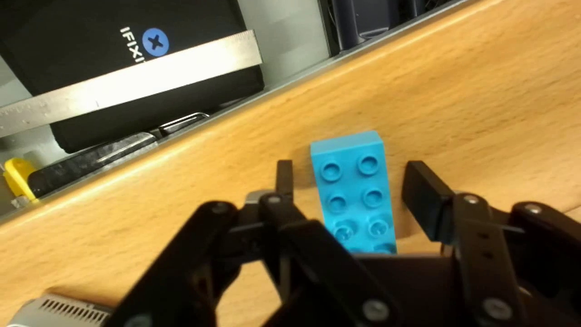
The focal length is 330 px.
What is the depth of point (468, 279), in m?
0.075
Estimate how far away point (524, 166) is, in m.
0.179
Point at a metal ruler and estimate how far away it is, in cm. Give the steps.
Location: (154, 77)
Edge pixels: (122, 69), (131, 100)
Size in pixels = √((131 - 122)² + (100 - 69)²) = 32 px
Real size ≈ 2.7 cm
Depth = focal length × real size / size in pixels = 330 × 2.7 / 32 = 27.8 cm
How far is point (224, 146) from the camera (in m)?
0.177
